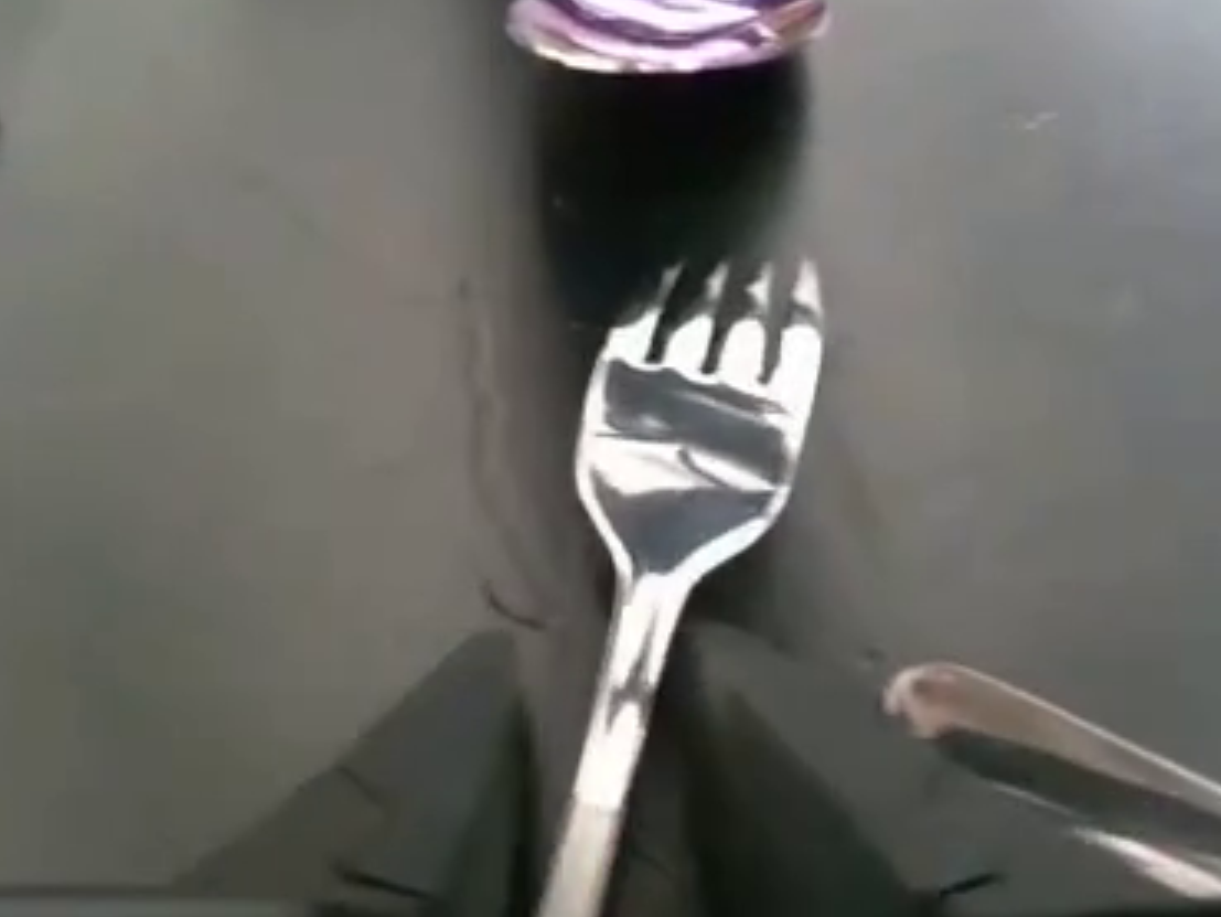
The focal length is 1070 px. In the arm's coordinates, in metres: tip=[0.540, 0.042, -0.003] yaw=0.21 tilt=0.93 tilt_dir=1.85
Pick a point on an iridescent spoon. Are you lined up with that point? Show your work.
Iridescent spoon: at (666, 14)
Going straight down, the gripper lands at: (608, 673)
Offset right in the image ≈ 0.010 m
Offset up in the image ≈ 0.067 m
Image right, in the arm's axes = (cos(yaw), sin(yaw)) = (cos(0.21), sin(0.21)) = (0.978, 0.208)
Image up, in the arm's axes = (-sin(yaw), cos(yaw)) = (-0.208, 0.978)
Move = offset right * image right + offset up * image up = 0.010 * (0.978, 0.208) + 0.067 * (-0.208, 0.978) = (-0.004, 0.068) m
Target = tip + move = (0.540, 0.042) + (-0.004, 0.068) = (0.536, 0.110) m
Distance to move = sqrt((-0.004)^2 + 0.068^2) = 0.068 m
Lined up (within 0.02 m)? 0.068 >= 0.02, so no
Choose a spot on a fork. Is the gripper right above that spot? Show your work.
Fork: at (699, 435)
Going straight down, the gripper lands at: (608, 673)
Offset right in the image ≈ 0.009 m
Offset up in the image ≈ 0.014 m
Image right, in the arm's axes = (cos(yaw), sin(yaw)) = (cos(0.21), sin(0.21)) = (0.978, 0.208)
Image up, in the arm's axes = (-sin(yaw), cos(yaw)) = (-0.208, 0.978)
Move = offset right * image right + offset up * image up = 0.009 * (0.978, 0.208) + 0.014 * (-0.208, 0.978) = (0.006, 0.016) m
Target = tip + move = (0.540, 0.042) + (0.006, 0.016) = (0.546, 0.058) m
Distance to move = sqrt(0.006^2 + 0.016^2) = 0.017 m
Lined up (within 0.02 m)? 0.017 < 0.02, so yes
